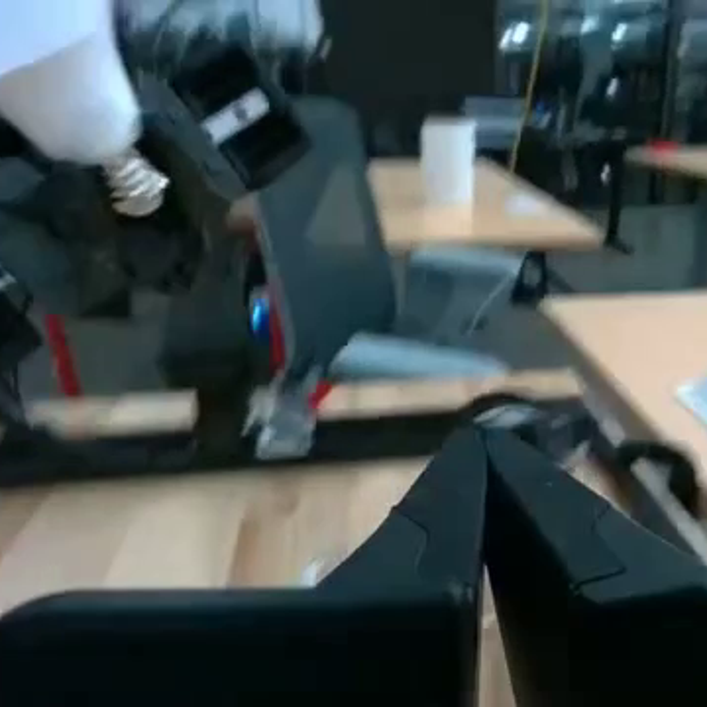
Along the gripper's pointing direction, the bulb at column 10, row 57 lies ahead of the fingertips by 3.1 inches.
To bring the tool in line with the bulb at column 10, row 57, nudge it left.
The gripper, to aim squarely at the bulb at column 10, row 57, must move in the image up.
